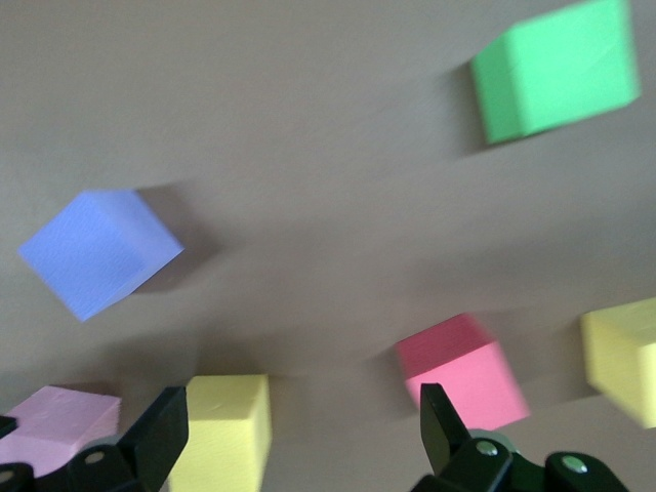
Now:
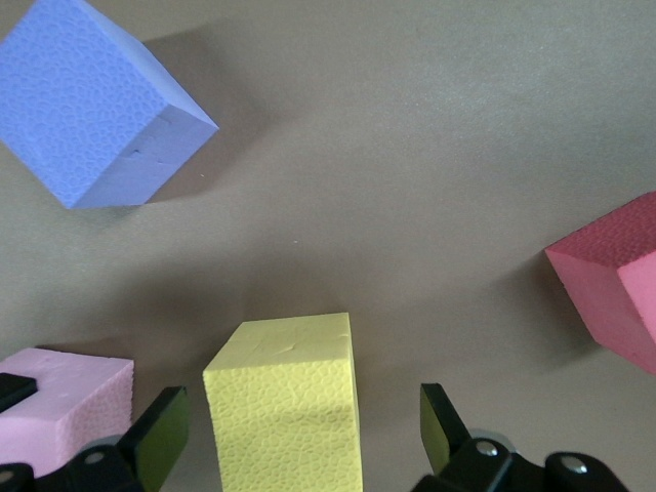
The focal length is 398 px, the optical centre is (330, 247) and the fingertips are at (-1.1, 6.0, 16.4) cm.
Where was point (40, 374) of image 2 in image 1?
[56, 407]
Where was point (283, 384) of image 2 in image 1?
[211, 432]
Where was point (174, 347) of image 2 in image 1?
[149, 389]
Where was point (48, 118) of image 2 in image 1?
[71, 271]
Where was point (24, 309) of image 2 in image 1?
[43, 359]
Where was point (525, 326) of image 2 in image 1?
[382, 391]
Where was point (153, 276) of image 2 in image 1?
[134, 343]
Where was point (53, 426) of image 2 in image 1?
[70, 450]
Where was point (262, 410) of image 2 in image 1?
[198, 446]
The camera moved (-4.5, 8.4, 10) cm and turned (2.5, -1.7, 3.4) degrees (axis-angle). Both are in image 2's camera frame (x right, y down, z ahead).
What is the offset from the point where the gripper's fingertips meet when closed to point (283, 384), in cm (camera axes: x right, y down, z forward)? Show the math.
Same point in image 1: (211, 432)
Lens distortion: small
Corrected for the turn = (211, 432) rotated by (-2.5, 1.7, -3.4) degrees = (233, 459)
Disparity in y = 459 - 384 = 75 px
Pixels from centre = 459 - 247 = 212 px
Depth = (focal length * move down - pixels from centre * move ahead) / disparity = (398 * 8.4 - 212 * 10) / 75 = (3343.2 - 2120) / 75 = 1223.2 / 75 = 16.3 cm
Right of the camera = (x - centre x) * depth / focal length = (283 - 330) * 16.3 / 398 = -1.9 cm
Down from the camera = (y - centre y) * depth / focal length = (384 - 247) * 16.3 / 398 = 5.6 cm
Offset = (right, down, depth) - fingertips = (-1.9, 5.6, 16.3) - (-1.1, 6.0, 16.4) = (-0.8, -0.4, -0.1) cm
Between the fingers? yes
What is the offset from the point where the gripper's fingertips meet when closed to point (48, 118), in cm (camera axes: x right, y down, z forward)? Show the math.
Same point in image 1: (71, 271)
Lens distortion: small
Corrected for the turn = (71, 271) rotated by (-2.5, 1.7, -3.4) degrees = (89, 303)
Disparity in y = 303 - 118 = 185 px
Pixels from centre = 303 - 247 = 56 px
Depth = (focal length * move down - pixels from centre * move ahead) / disparity = (398 * 8.4 - 56 * 10) / 185 = (3343.2 - 560) / 185 = 2783.2 / 185 = 15.0 cm
Right of the camera ~ -10.8 cm
Down from the camera ~ -4.9 cm
Offset = (right, down, depth) - fingertips = (-10.8, -4.9, 15.0) - (-1.1, 6.0, 16.4) = (-9.7, -10.9, -1.4) cm
Between the fingers? no
